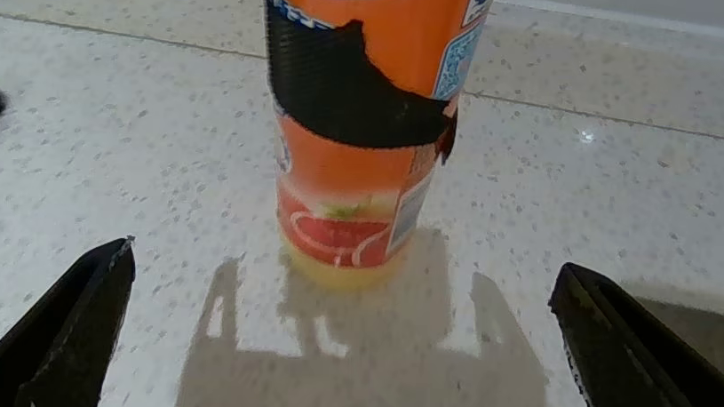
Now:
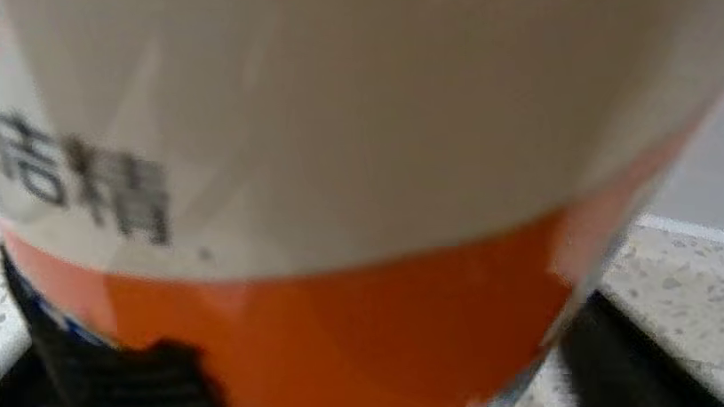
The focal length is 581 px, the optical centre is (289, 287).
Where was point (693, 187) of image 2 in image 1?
out of view
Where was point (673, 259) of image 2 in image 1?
[615, 49]
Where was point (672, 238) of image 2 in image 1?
[614, 31]
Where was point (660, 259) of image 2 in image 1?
[606, 49]
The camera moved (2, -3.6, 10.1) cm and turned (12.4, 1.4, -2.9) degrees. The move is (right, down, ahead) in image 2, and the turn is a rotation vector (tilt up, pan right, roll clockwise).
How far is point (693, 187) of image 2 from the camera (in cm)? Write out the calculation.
In image 1: out of view, so can't triangulate
Depth: about 19.3 cm
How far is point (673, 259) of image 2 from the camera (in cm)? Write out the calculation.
In image 1: (615, 49)
Lens distortion: small
With the camera's turn undone = (615, 49) rotated by (-12.4, -1.4, 2.9) degrees = (586, 203)
Shift in x = 586 - 673 = -87 px
Pixels from centre = 586 - 289 = 297 px
Depth = (focal length * move right - pixels from centre * move ahead) / shift = (581 * 2 - 297 * 10.1) / (-87) = (1162 - 2999.7) / (-87) = -1837.7 / (-87) = 21.1 cm
